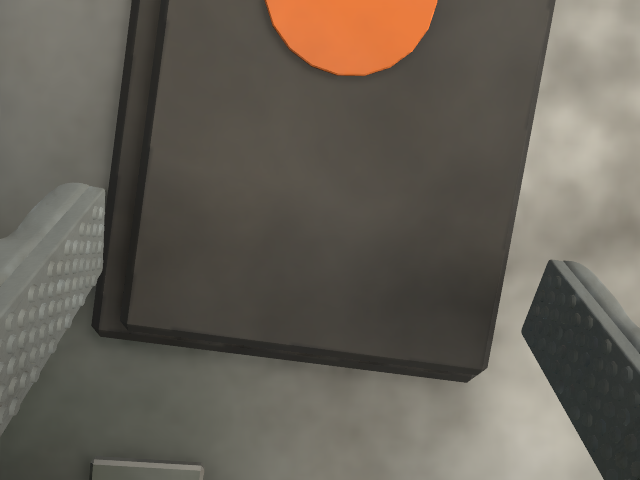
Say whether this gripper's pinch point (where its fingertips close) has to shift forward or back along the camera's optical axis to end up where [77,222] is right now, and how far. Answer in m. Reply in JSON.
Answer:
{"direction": "back", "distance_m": 0.027}

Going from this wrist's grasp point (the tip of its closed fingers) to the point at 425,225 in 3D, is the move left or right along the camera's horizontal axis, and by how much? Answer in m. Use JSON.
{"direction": "right", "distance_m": 0.026}

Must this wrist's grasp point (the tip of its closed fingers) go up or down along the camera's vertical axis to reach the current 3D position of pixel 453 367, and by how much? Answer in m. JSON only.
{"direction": "down", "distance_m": 0.029}

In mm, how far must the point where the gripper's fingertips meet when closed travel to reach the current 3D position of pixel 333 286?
15

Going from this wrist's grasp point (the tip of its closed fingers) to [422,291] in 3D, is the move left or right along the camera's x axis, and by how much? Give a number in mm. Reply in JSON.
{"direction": "right", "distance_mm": 26}

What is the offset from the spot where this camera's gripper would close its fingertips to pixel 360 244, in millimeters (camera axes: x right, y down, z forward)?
(9, -5, 13)

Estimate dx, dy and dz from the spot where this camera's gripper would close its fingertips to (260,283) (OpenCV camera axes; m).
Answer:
(-0.017, 0.005, 0.012)

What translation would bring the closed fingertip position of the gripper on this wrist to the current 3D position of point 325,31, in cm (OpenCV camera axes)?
(0.0, -5.8, 0.5)

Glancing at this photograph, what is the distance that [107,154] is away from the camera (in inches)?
6.58

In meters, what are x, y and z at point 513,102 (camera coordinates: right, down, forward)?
(0.051, -0.036, 0.159)

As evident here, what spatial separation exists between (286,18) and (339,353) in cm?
8.7

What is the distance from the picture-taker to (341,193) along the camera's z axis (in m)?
0.157

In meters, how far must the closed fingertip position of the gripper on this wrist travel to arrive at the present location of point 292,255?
0.015

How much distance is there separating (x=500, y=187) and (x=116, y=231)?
0.102 m

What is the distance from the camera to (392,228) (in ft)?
0.522

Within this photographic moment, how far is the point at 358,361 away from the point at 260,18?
0.095 meters

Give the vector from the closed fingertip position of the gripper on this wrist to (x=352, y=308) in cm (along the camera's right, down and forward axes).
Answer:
(0.7, 1.2, 1.4)

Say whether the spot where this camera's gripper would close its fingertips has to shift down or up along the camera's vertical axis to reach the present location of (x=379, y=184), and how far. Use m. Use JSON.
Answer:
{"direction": "up", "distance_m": 0.021}

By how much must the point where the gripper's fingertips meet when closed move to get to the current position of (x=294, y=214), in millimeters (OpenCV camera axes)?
(-8, -13, 10)

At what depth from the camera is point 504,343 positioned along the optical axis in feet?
0.601
